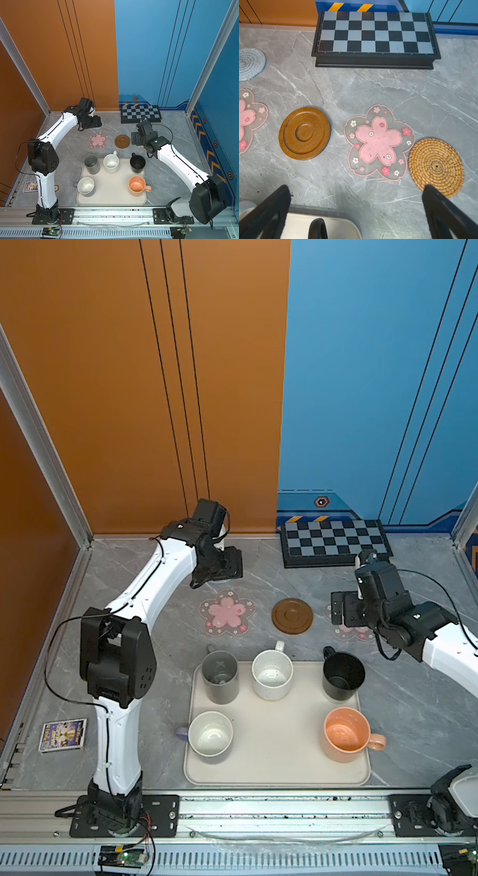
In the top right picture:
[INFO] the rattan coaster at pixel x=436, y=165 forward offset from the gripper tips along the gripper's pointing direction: 13.7 cm
